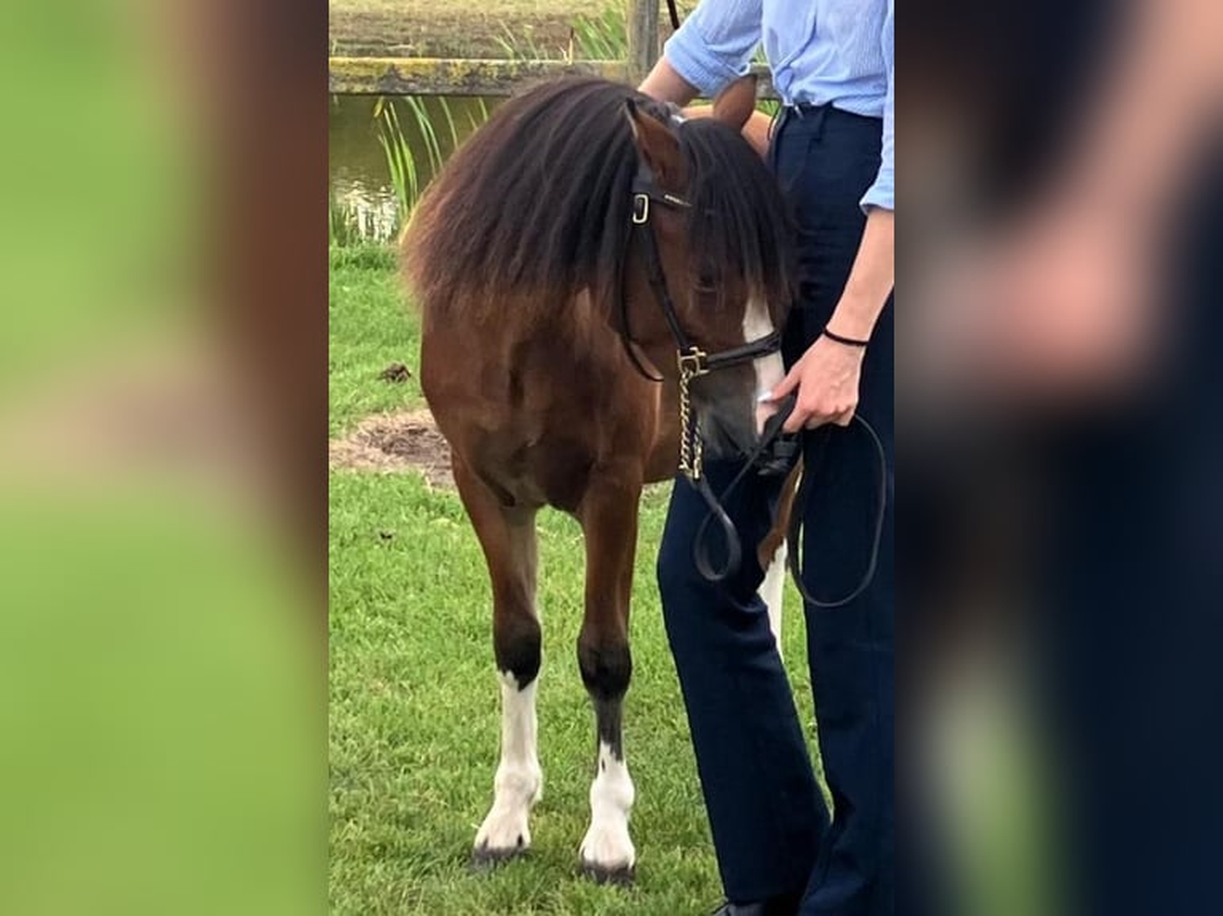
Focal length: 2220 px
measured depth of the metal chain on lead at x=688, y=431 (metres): 2.910
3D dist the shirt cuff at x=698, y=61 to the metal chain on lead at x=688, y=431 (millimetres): 521
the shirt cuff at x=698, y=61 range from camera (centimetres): 302.8
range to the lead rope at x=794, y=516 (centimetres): 275.4
